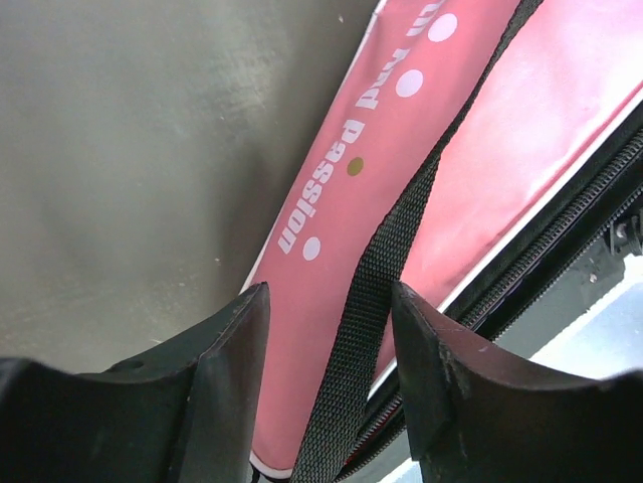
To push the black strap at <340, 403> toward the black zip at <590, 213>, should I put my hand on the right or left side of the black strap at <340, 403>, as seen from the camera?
left
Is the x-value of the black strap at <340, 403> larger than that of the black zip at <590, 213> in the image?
no
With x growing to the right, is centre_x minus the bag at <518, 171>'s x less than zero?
yes
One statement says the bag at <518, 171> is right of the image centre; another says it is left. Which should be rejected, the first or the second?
the second
